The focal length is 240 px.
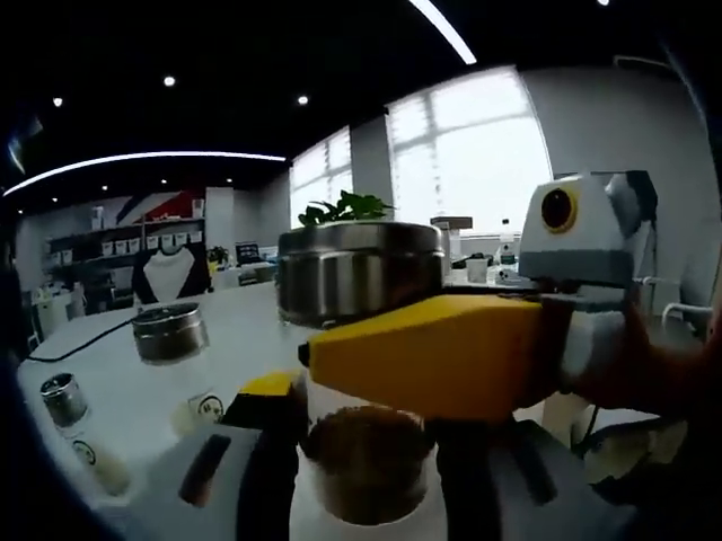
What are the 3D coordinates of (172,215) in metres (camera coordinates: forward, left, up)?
(3.435, 3.921, 1.060)

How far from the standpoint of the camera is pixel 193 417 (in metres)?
0.092

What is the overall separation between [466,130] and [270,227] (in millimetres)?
4138

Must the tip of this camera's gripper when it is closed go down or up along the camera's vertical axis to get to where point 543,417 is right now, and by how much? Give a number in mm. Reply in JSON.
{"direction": "down", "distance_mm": 75}

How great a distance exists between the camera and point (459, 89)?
1826mm

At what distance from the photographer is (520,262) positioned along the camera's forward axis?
0.130 m

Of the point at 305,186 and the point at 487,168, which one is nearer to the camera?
the point at 487,168

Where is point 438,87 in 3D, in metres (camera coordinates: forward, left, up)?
(1.978, -0.768, 2.012)

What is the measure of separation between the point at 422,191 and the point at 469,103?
1.117 metres

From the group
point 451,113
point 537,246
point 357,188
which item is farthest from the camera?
point 357,188

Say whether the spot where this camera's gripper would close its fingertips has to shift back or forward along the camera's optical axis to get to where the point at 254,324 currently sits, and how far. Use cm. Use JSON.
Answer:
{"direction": "forward", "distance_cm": 35.3}

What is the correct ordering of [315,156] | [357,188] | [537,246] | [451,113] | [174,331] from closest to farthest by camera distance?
[174,331]
[537,246]
[451,113]
[357,188]
[315,156]

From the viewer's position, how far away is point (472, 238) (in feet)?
6.750

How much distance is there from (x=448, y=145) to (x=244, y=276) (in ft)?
12.092

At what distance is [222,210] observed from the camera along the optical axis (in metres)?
4.223

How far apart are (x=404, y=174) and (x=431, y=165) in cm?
35.0

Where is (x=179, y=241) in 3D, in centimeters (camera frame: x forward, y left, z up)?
(349.5, 364.7, 52.7)

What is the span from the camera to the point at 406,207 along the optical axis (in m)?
2.534

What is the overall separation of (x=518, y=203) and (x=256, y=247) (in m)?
3.157

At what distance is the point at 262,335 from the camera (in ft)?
1.337

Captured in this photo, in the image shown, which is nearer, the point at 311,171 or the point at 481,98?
the point at 481,98

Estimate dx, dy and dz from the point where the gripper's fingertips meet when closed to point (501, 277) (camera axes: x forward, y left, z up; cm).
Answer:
(47.5, -37.8, 2.6)

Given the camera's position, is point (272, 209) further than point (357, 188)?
Yes

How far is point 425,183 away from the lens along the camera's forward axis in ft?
7.646

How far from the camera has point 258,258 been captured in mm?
3008

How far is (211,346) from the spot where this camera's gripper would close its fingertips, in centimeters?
36.3

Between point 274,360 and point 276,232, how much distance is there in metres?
4.590
